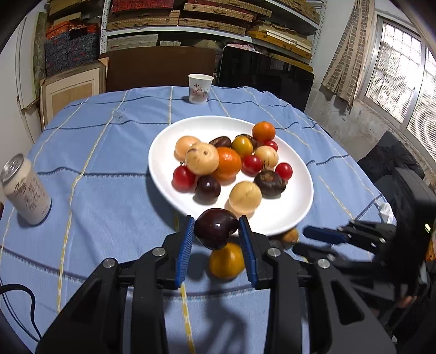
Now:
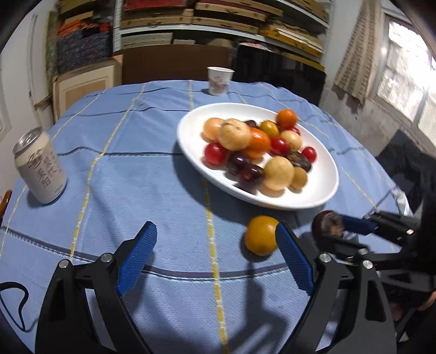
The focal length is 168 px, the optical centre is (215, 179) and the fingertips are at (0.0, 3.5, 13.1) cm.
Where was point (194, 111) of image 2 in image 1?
[168, 128]
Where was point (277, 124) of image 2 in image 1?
[253, 138]
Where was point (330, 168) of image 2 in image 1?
[306, 185]
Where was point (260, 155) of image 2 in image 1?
[232, 176]
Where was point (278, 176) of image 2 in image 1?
[244, 202]
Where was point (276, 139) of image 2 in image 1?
[250, 157]
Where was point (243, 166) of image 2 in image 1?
[210, 191]
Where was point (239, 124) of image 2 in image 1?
[207, 147]
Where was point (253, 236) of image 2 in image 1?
[216, 263]
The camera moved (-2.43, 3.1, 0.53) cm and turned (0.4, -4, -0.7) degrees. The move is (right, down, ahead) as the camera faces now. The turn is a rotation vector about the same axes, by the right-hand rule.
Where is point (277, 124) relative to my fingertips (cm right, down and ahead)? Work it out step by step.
Same point in image 1: (253, 138)
Lens distortion: too large to triangulate
Depth ≈ 30.0 cm
Right of the camera ≈ 12.1 cm
Down from the camera ≈ -10.7 cm
From the fingertips = (right, down, depth) - fingertips = (12.1, -10.7, 30.0) - (0.0, 3.5, 13.1) = (12.1, -14.2, 16.9) cm
Between the fingers? no
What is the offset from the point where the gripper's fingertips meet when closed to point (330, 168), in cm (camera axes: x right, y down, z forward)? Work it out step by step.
Same point in image 1: (306, 185)
Lens distortion: too large to triangulate
Depth ≈ 22.4 cm
Right of the camera ≈ 18.6 cm
Down from the camera ≈ -1.7 cm
From the fingertips = (right, down, depth) - fingertips = (18.6, -1.7, 22.4) - (0.0, 3.5, 13.1) = (18.6, -5.2, 9.3) cm
Between the fingers? no
